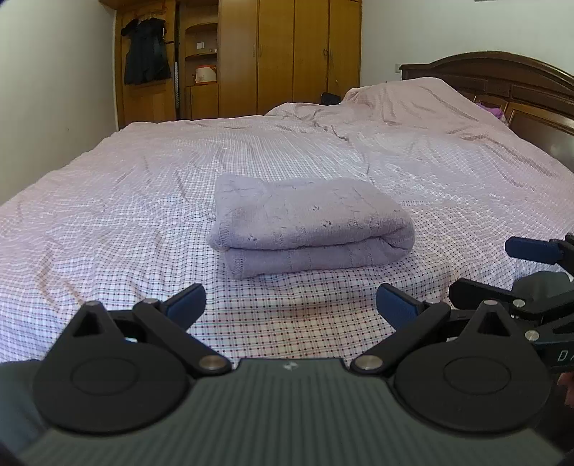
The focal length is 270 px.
From the camera, how far is the spot at (84, 217), in metres? 0.37
Guess how far the spot at (241, 261) is from the lens. (Unit: metres) 0.26
What is the distance between the spot at (278, 84) and the hanging dark coat at (145, 52), measured point to point, in metres? If it isn't there, say 'null'. 1.69
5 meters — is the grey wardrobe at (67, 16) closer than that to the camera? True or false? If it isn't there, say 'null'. null
How far does the wooden wardrobe at (287, 54) lie from the point of view of this shot, in metres? If it isn't there, say 'null'. 2.47
